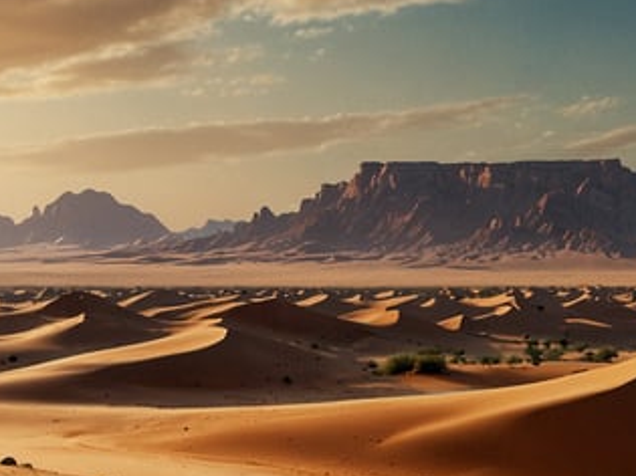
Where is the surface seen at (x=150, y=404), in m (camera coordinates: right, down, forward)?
(-6.14, 6.15, 32.65)

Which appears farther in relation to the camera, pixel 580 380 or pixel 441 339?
pixel 441 339

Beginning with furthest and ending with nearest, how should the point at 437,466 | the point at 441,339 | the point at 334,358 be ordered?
1. the point at 441,339
2. the point at 334,358
3. the point at 437,466

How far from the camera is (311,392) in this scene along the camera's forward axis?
35598 millimetres

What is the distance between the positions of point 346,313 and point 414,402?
148 feet

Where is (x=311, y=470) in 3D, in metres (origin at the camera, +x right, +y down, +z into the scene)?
(-0.13, 5.26, 19.75)

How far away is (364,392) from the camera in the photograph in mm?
34367

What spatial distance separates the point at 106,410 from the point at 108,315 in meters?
29.8

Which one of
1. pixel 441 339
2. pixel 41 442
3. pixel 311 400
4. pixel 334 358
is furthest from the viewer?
pixel 441 339

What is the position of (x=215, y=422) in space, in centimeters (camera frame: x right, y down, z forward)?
(-293, 529, 2525)

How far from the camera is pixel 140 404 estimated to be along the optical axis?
1285 inches

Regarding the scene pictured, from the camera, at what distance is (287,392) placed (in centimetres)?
3545

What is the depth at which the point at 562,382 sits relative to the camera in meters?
24.8

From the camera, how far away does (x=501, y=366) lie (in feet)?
125

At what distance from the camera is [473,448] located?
19675mm

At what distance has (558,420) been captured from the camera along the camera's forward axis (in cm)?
1992

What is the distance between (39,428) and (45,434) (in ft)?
4.14

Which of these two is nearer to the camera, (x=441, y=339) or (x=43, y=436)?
(x=43, y=436)

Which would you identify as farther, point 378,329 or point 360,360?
point 378,329

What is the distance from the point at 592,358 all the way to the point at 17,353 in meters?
29.0

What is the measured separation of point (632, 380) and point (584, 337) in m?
41.3

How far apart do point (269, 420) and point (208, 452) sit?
2.56m

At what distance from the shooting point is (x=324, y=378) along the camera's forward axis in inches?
1511
